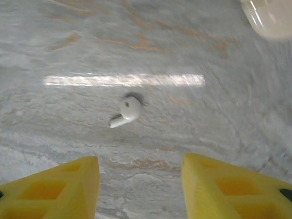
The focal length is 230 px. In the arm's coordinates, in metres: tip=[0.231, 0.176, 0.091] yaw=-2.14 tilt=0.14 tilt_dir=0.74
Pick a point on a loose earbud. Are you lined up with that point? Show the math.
Loose earbud: pixel (125, 112)
Spot straight below the gripper: (154, 82)
Offset right in the image ~ -0.022 m
Offset up in the image ~ -0.026 m
Image right, in the arm's axes = (cos(yaw), sin(yaw)) = (cos(-2.14), sin(-2.14)) = (-0.539, -0.842)
Image up, in the arm's axes = (-sin(yaw), cos(yaw)) = (0.842, -0.539)
Move = offset right * image right + offset up * image up = -0.022 * (-0.539, -0.842) + (-0.026) * (0.842, -0.539) = (-0.010, 0.033) m
Goal = tip + move = (0.231, 0.176) + (-0.010, 0.033) = (0.221, 0.209) m
Distance to move = sqrt((-0.010)**2 + 0.033**2) = 0.034 m
Lined up (within 0.02 m)? 0.034 >= 0.02, so no
